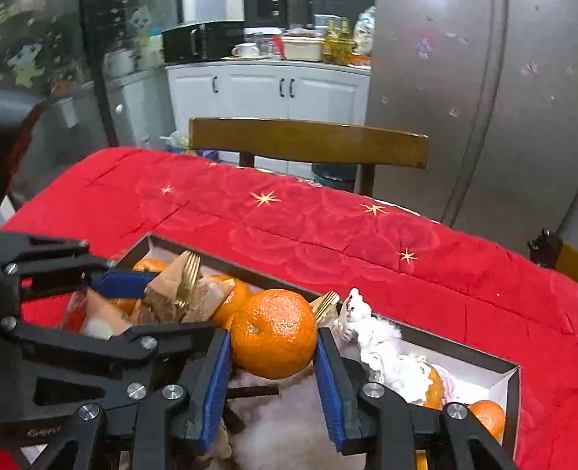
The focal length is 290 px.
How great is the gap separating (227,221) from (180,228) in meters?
0.052

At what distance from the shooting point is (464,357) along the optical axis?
0.506 feet

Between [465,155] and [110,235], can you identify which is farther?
[465,155]

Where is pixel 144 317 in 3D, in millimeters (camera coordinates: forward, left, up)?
(143, 82, -45)

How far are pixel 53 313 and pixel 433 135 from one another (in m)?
1.092

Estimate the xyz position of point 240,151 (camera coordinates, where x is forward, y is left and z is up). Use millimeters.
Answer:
(600, 102, 183)

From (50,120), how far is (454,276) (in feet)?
5.977

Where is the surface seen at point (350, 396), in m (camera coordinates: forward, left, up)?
(0.075, -0.019, -0.047)

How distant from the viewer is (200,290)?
14.0 centimetres

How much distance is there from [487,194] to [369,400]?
1110mm

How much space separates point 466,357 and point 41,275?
0.258 meters

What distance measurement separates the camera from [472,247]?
0.279m

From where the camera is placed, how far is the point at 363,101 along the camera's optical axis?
4.262 ft

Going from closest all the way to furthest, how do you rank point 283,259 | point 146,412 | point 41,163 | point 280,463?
point 146,412, point 280,463, point 283,259, point 41,163

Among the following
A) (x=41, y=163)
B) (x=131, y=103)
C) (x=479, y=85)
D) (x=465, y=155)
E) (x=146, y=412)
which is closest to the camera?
(x=146, y=412)

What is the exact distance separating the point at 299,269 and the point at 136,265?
140 mm

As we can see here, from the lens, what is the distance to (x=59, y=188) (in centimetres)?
37.1

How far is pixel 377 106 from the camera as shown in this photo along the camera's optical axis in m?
0.922

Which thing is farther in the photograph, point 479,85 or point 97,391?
point 479,85

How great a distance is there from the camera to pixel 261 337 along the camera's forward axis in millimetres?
101

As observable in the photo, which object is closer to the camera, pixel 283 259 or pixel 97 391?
pixel 97 391

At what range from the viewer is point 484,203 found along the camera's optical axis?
91.0 cm

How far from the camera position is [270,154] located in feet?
2.000
